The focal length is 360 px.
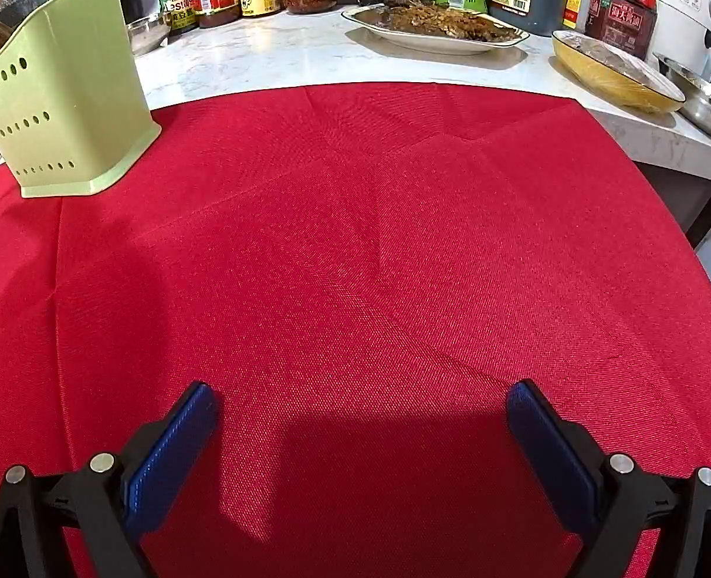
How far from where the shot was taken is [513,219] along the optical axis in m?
0.163

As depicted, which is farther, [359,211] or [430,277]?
[359,211]

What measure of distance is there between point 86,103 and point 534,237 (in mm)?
267

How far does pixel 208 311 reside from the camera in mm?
138

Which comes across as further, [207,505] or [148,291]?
[148,291]

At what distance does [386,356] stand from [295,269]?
0.054 m

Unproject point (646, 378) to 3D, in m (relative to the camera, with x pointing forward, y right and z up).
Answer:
(0.113, 0.123, -0.038)

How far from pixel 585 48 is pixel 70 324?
521 millimetres

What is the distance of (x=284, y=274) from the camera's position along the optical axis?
14.7 centimetres

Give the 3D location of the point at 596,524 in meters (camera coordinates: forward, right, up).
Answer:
(0.050, 0.050, -0.049)

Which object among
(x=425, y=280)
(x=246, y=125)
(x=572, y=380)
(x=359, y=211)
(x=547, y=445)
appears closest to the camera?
(x=547, y=445)

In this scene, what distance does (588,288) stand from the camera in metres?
0.139

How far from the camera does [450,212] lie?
167mm

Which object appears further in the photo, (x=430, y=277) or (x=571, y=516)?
(x=430, y=277)

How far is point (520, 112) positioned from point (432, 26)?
7.10 inches

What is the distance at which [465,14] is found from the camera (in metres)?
0.342

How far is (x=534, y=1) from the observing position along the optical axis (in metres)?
0.393

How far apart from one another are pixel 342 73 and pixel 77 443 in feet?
1.067

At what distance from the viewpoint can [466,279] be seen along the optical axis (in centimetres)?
14.4

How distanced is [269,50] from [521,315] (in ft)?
1.298

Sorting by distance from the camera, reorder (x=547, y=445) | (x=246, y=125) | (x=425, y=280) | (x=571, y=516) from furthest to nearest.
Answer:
1. (x=246, y=125)
2. (x=425, y=280)
3. (x=547, y=445)
4. (x=571, y=516)

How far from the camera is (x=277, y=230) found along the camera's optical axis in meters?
0.162

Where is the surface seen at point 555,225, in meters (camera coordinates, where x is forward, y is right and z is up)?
(0.161, 0.101, 0.032)
